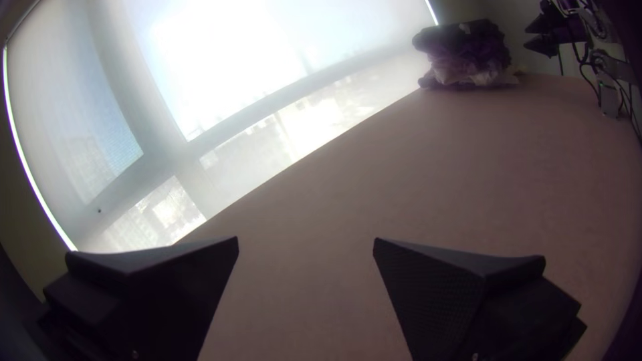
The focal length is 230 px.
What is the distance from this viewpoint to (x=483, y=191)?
0.198 metres

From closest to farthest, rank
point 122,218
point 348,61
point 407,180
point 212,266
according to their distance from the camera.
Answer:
point 212,266 < point 407,180 < point 122,218 < point 348,61

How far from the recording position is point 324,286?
20.1 cm

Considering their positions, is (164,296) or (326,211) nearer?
(164,296)

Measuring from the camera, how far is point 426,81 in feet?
2.006

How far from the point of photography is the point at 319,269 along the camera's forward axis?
0.222 m

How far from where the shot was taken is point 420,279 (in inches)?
2.59

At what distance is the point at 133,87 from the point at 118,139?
6.24 inches

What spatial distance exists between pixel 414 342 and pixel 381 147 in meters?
0.359

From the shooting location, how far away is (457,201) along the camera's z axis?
208 mm

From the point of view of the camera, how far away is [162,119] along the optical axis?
553 millimetres

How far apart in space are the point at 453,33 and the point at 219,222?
0.726 metres

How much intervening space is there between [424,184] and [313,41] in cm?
64.3

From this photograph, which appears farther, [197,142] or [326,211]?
[197,142]

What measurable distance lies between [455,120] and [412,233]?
283mm

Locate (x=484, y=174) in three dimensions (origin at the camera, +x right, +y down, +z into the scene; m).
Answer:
(0.216, -0.012, 0.216)

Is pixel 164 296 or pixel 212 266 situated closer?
pixel 164 296

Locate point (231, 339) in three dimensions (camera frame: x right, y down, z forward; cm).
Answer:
(-7.2, 15.1, 18.0)

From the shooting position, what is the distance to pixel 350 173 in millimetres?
357

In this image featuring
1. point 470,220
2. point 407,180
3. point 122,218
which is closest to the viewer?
point 470,220

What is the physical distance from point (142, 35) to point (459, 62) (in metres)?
0.908

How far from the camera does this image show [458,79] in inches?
19.49

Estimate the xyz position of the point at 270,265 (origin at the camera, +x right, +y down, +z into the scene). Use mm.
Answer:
(-40, 94, 255)
